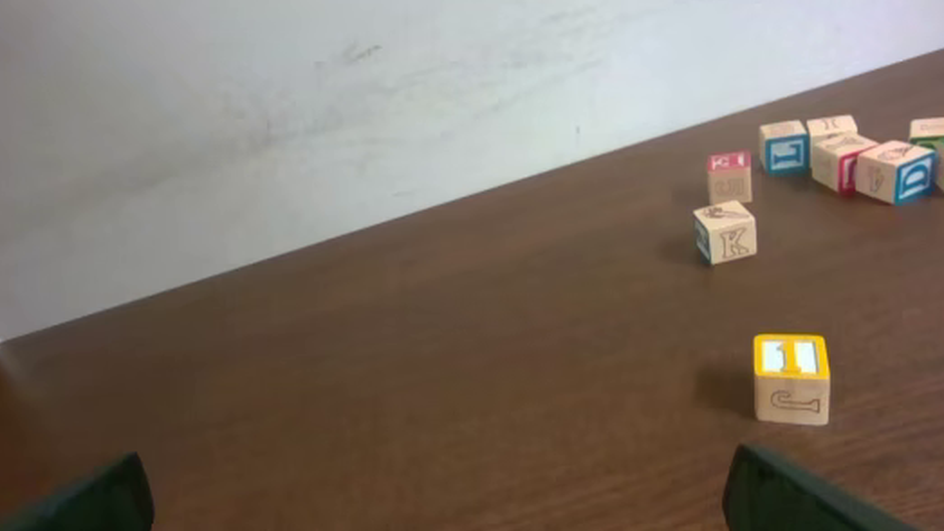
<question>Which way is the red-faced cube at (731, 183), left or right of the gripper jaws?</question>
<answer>right</answer>
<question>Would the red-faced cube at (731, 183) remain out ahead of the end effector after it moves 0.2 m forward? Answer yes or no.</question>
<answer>yes</answer>
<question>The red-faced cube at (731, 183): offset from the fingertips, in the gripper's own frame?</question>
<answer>0.223 m right / 0.064 m down / 0.365 m forward</answer>
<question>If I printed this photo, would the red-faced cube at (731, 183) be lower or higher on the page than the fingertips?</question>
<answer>higher</answer>
